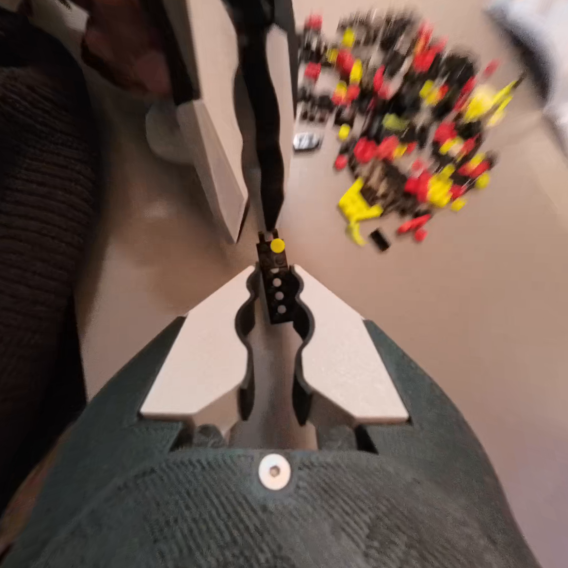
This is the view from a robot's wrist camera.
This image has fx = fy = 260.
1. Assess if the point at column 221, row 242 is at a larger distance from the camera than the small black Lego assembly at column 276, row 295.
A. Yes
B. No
A.
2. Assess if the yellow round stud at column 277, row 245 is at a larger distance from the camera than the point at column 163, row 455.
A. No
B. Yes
B.
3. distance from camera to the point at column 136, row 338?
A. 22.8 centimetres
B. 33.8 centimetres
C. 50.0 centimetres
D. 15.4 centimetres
D.
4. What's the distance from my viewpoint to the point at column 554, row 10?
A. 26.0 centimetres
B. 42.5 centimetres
A.
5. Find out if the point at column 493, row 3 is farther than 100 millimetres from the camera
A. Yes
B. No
A.
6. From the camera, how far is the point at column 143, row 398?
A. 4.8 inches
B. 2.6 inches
B.
